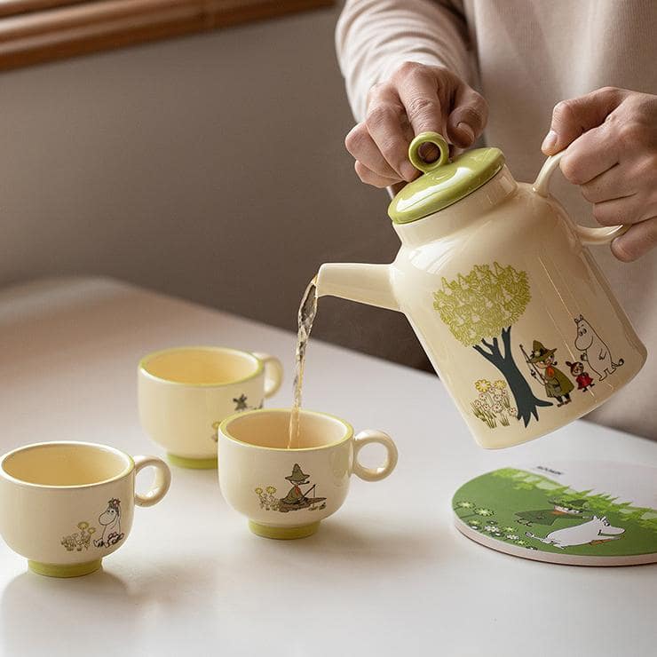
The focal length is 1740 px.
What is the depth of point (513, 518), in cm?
106.4
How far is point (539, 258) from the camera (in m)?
0.97
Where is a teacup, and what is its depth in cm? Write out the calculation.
Position in the image: (294, 470)
Edge pixels: (219, 478), (395, 456)
Apparent span = √((395 - 219)² + (478 - 456)²) = 177 px
Real span ≈ 10.5 cm
Depth = focal length · real span / apparent span = 1740 · 10.5 / 177 = 103.2 cm
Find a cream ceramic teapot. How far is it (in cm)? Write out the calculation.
Position in the image: (500, 295)
Edge pixels: (409, 148), (588, 412)
Apparent span = √((588 - 409)² + (412 - 148)²) = 319 px
Real span ≈ 17.9 cm
Depth = focal length · real span / apparent span = 1740 · 17.9 / 319 = 97.6 cm
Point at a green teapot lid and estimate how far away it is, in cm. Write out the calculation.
Position in the image: (442, 178)
Edge pixels: (388, 209), (498, 148)
Apparent span = √((498 - 388)² + (209 - 148)²) = 126 px
Real span ≈ 7.1 cm
Depth = focal length · real span / apparent span = 1740 · 7.1 / 126 = 98.0 cm
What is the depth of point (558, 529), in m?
1.05
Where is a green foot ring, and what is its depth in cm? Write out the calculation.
Position in the image: (64, 568)
Edge pixels: (30, 569), (100, 565)
Apparent span = √((100 - 30)² + (569 - 565)²) = 70 px
Real span ≈ 4.0 cm
Depth = focal length · real span / apparent span = 1740 · 4.0 / 70 = 99.4 cm
